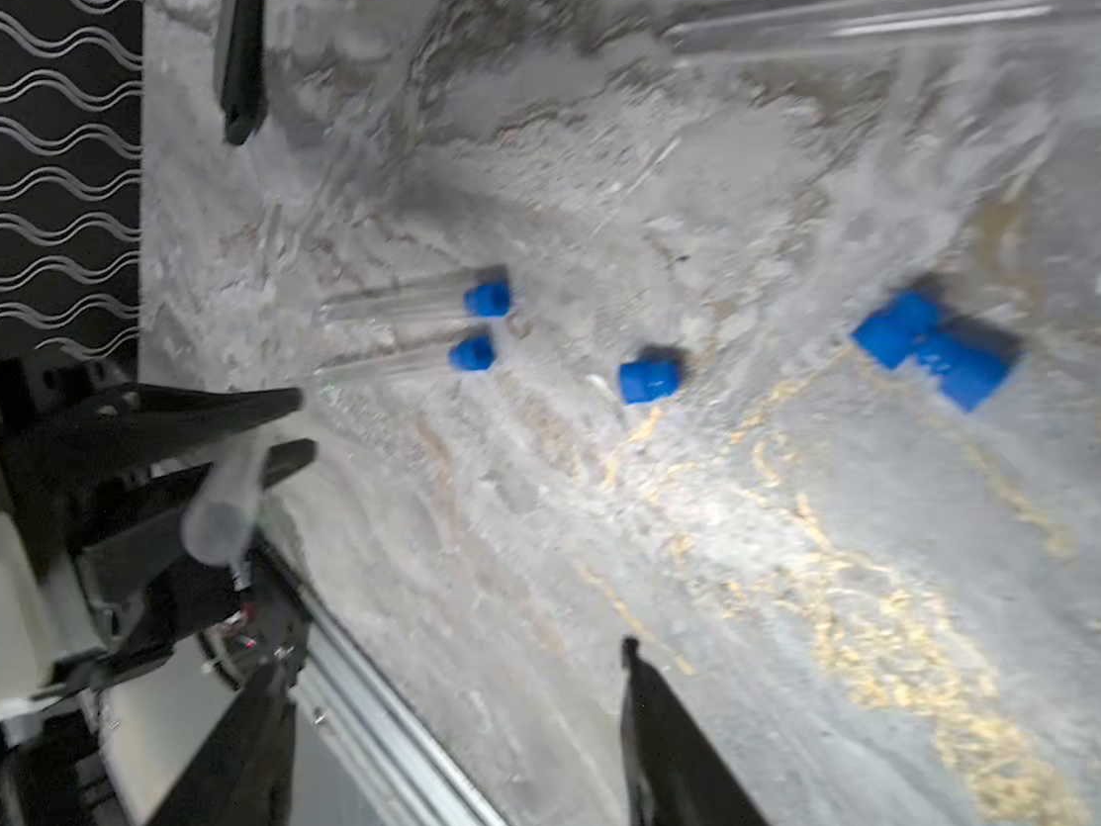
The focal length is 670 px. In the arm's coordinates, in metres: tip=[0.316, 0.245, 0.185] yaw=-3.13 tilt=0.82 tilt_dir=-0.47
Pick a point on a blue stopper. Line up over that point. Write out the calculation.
Blue stopper: at (648, 380)
Where the gripper would land: (832, 445)
Error right in the picture ≈ -0.063 m
Error up in the picture ≈ 0.013 m
Picture right, in the arm's axes = (cos(yaw), sin(yaw)) = (cos(-3.13), sin(-3.13)) = (-1.000, -0.012)
Picture up, in the arm's axes = (-sin(yaw), cos(yaw)) = (0.012, -1.000)
Move = error right * picture right + error up * picture up = -0.063 * (-1.000, -0.012) + 0.013 * (0.012, -1.000) = (0.063, -0.012) m
New position = tip + move = (0.316, 0.245) + (0.063, -0.012) = (0.379, 0.233) m
Distance to move = sqrt(0.063^2 + (-0.012)^2) = 0.064 m
Lined up before the move (within 0.02 m)? 0.064 >= 0.02, so no
